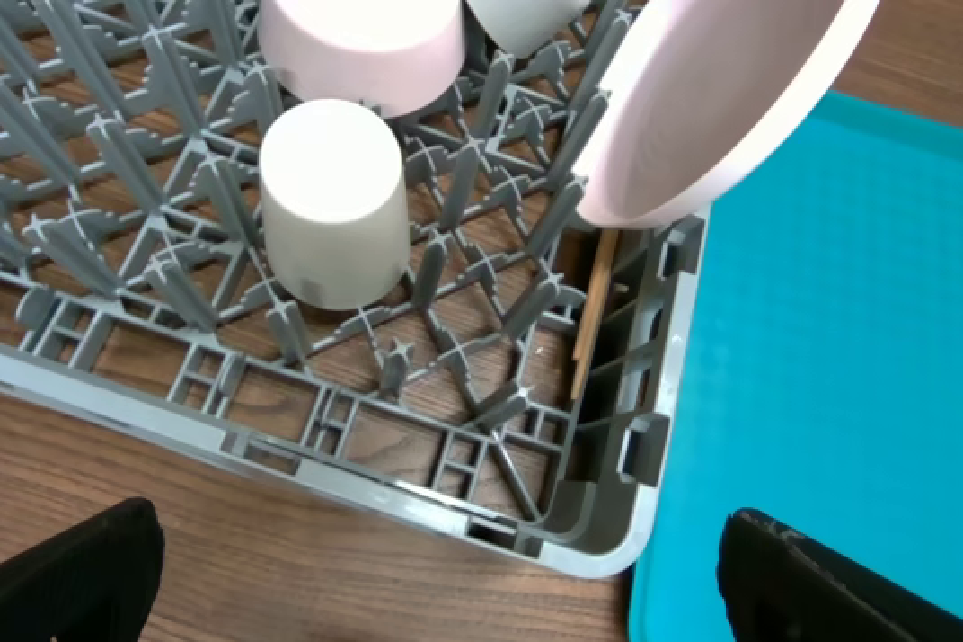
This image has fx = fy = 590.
> Tell me the sideways distance I'd have to cover to line up with the plate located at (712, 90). Measure in m.
Right by 0.138 meters.
> How much must you move, and which ways, to put your fingers on the cup, in m?
Left by 0.044 meters, up by 0.016 meters and forward by 0.157 meters.
> How far in front of the end effector tip, along its axis, is the plate, in m?
Approx. 0.252 meters.
> In the gripper's camera frame: up or down to point at the plate?
Up.
